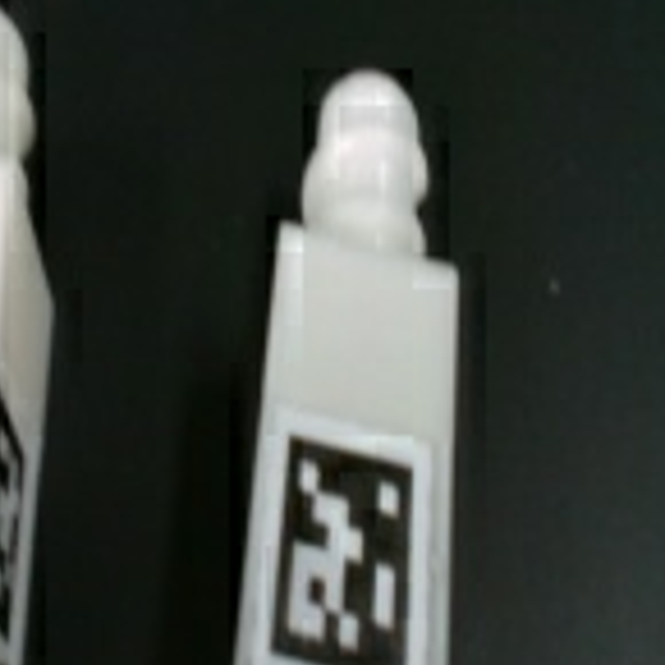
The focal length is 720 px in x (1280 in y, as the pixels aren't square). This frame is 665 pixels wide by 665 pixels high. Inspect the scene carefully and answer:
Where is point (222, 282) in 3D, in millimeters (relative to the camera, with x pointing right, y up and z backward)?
(-23, 6, -152)

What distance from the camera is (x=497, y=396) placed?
0.153 meters

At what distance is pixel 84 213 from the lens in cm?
15.3

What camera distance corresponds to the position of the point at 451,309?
0.395 feet

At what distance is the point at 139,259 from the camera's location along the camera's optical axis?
0.151 metres

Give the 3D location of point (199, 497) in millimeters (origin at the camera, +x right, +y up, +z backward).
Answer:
(-26, -18, -139)

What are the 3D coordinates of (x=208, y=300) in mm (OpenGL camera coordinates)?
(-26, 4, -151)

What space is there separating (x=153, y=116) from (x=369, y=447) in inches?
3.04

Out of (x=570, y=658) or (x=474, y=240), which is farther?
(x=474, y=240)

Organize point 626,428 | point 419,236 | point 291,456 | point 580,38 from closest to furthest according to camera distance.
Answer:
point 291,456 → point 419,236 → point 626,428 → point 580,38

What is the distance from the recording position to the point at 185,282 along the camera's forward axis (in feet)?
0.495

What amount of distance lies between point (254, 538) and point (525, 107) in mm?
99

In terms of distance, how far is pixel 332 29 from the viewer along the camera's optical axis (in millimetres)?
174

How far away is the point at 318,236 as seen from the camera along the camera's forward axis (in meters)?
0.122

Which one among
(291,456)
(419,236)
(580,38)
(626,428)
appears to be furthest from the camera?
(580,38)

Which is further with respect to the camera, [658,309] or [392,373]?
[658,309]

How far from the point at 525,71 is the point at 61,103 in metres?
0.108

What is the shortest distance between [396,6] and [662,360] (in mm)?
74

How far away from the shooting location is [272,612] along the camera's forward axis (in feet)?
0.341

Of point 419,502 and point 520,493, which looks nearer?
point 419,502

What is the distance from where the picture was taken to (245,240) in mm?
155

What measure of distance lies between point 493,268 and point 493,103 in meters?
0.025

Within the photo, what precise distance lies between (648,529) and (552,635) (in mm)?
25
